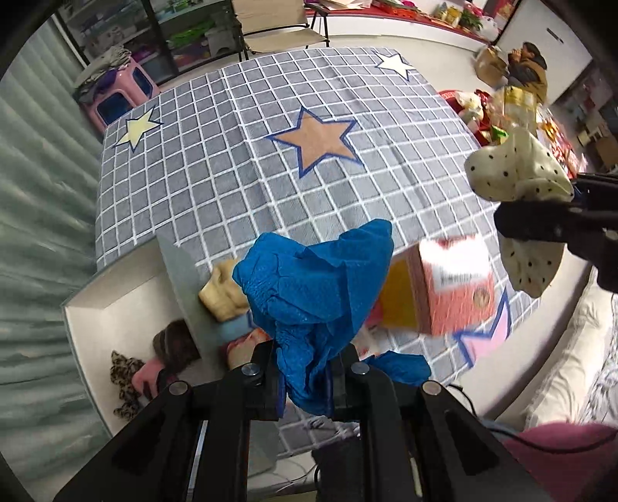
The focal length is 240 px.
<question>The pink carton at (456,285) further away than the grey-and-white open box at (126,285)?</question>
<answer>nope</answer>
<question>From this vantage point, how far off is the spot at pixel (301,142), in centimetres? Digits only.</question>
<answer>35.1</answer>
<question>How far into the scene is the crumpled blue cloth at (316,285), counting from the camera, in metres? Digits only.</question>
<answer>0.081</answer>
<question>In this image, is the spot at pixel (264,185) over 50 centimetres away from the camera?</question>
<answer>nope</answer>
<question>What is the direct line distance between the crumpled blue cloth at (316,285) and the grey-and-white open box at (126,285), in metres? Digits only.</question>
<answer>0.326</answer>
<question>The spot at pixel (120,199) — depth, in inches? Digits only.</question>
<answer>12.8</answer>
